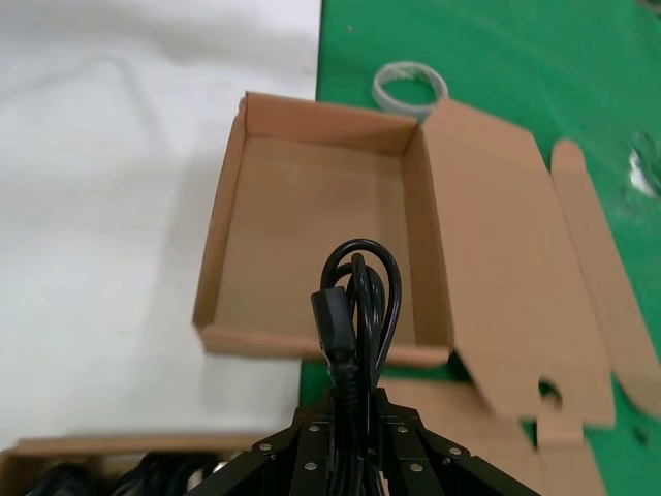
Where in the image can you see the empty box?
(321, 254)

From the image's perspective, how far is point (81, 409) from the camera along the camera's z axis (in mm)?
286

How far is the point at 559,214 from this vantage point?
0.44m

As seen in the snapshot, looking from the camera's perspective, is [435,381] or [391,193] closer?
[435,381]

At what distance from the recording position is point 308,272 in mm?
362

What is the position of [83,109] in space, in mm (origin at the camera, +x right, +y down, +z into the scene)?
(-267, -152, 429)

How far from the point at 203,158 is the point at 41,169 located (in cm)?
15.1

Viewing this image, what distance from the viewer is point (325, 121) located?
1.364 feet

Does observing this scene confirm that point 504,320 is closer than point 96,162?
Yes

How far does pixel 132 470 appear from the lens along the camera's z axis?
0.843ft

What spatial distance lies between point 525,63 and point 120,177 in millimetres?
554

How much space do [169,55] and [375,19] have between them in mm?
295

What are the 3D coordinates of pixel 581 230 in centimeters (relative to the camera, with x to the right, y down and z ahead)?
(26.9, -2.1, 43.4)

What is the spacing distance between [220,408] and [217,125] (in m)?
0.29

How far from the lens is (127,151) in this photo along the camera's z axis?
408mm

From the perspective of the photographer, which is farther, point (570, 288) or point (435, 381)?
point (570, 288)

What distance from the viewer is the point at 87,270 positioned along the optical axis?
1.111ft

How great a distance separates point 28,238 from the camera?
1.135 ft
